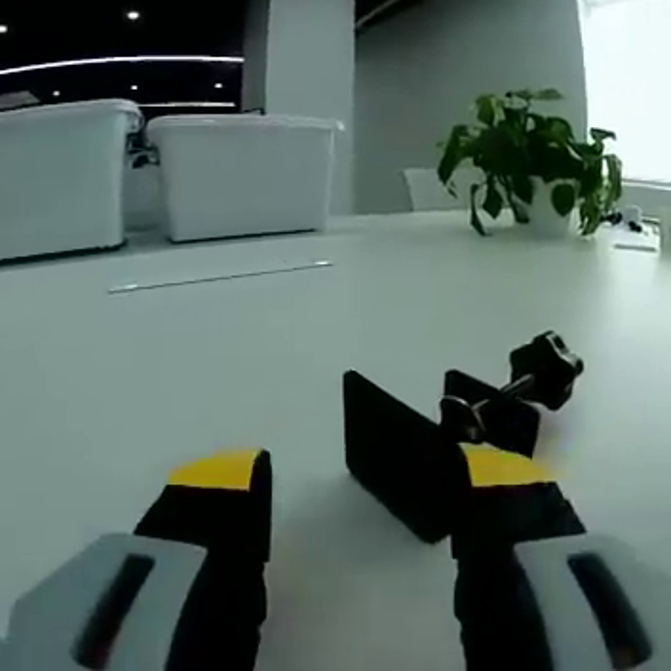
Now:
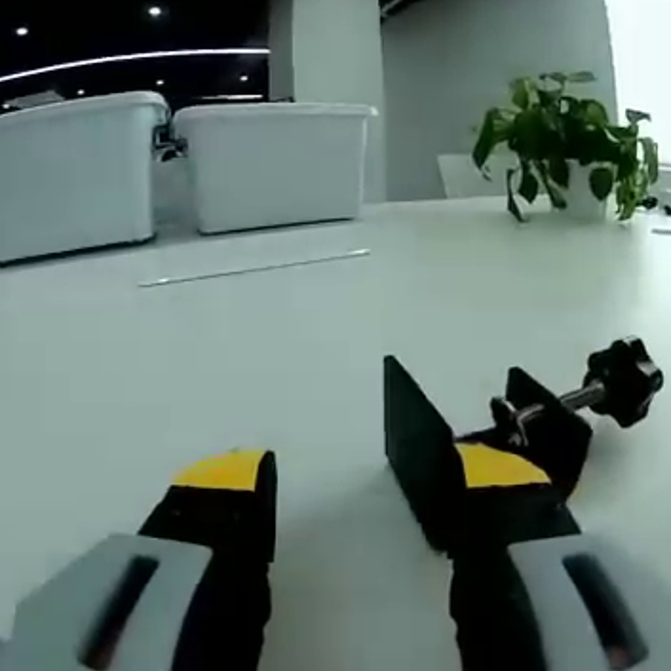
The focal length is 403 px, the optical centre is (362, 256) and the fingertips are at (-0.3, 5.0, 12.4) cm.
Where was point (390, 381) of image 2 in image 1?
[351, 394]
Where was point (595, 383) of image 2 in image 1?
[525, 375]
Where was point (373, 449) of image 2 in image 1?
[336, 457]
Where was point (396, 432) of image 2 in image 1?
[358, 441]
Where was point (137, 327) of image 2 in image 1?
[110, 332]
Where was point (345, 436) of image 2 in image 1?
[310, 437]
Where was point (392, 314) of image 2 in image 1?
[357, 324]
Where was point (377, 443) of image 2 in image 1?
[339, 452]
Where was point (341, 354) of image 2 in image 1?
[307, 362]
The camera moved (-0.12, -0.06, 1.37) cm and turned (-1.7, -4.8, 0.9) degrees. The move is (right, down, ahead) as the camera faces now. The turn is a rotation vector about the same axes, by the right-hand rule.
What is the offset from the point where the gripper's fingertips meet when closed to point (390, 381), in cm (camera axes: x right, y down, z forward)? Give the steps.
Match in image 1: (351, 394)
Lens distortion: small
Corrected for the turn = (351, 394) rotated by (1.7, 4.8, -0.9) degrees = (387, 381)
Shift in x = 387 - 390 = -3 px, too small to triangulate
Estimated depth ≈ 13.6 cm
Right of the camera ≈ 1.0 cm
Down from the camera ≈ 4.4 cm
From the fingertips = (right, down, depth) - fingertips = (1.0, 4.4, 13.6) - (-0.3, 5.0, 12.4) = (1.3, -0.6, 1.2) cm
Between the fingers? maybe
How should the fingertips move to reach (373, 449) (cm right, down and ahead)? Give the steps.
Match in image 1: (336, 457)
Lens distortion: too large to triangulate
Estimated depth ≈ 15.8 cm
Right of the camera ≈ 0.5 cm
Down from the camera ≈ 8.2 cm
From the fingertips = (right, down, depth) - fingertips = (0.5, 8.2, 15.8) - (-0.3, 5.0, 12.4) = (0.8, 3.2, 3.4) cm
Between the fingers? no
